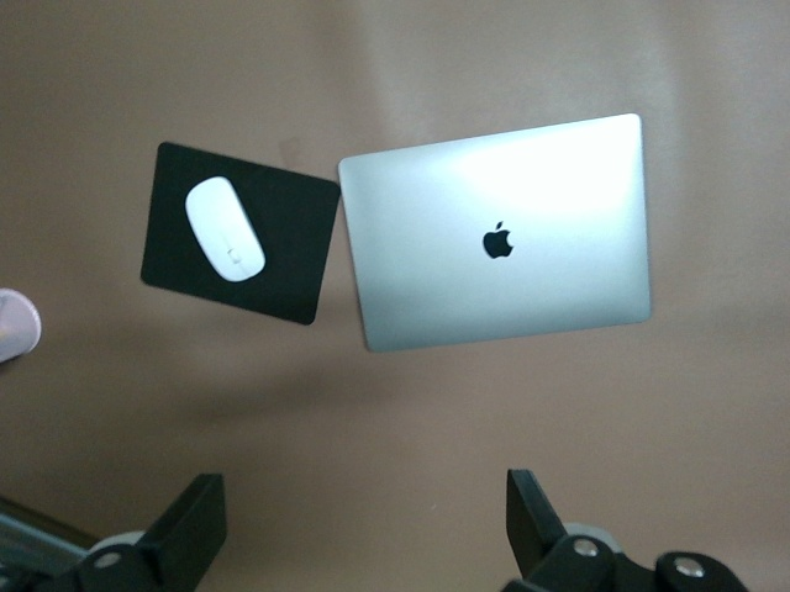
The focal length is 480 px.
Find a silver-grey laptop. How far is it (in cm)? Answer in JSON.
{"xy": [500, 234], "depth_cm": 49.6}
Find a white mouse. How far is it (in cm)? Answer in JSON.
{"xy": [220, 225], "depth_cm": 50.3}
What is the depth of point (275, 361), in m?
0.550
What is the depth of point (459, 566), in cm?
57.9
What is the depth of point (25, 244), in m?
0.550
